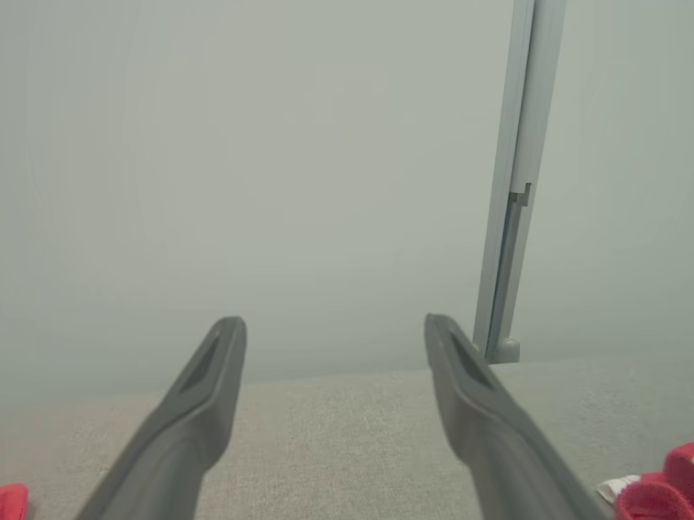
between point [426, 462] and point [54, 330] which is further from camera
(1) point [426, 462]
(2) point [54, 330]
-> (2) point [54, 330]
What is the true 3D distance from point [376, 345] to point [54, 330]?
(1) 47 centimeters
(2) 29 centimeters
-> (1) 47 centimeters
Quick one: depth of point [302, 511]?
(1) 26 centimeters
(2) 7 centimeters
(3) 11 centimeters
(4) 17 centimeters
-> (1) 26 centimeters
